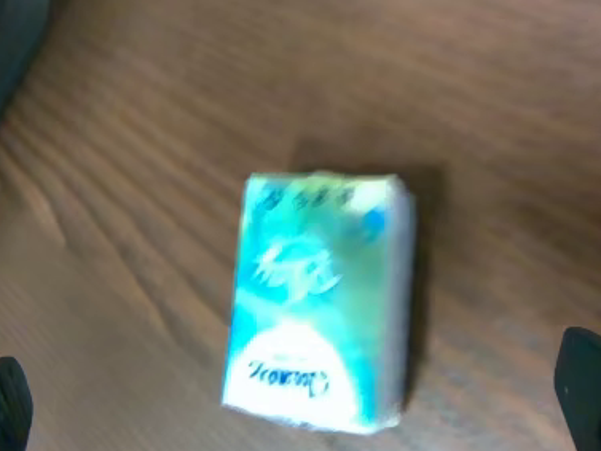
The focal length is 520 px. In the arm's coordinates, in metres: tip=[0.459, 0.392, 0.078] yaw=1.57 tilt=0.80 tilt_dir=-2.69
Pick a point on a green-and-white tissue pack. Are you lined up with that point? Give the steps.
Green-and-white tissue pack: pixel (316, 357)
Going straight down, the gripper lands at: (359, 376)
Error right in the picture ≈ -0.013 m
Error up in the picture ≈ 0.005 m
Picture right, in the arm's axes = (cos(yaw), sin(yaw)) = (cos(1.57), sin(1.57)) = (0.001, 1.000)
Picture up, in the arm's axes = (-sin(yaw), cos(yaw)) = (-1.000, 0.001)
Move = error right × picture right + error up × picture up = -0.013 × (0.001, 1.000) + 0.005 × (-1.000, 0.001) = (-0.005, -0.013) m
Target = tip + move = (0.459, 0.392) + (-0.005, -0.013) = (0.454, 0.379) m
Distance to move = √((-0.005)² + (-0.013)²) = 0.014 m
Lined up (within 0.02 m)? 0.014 < 0.02, so yes
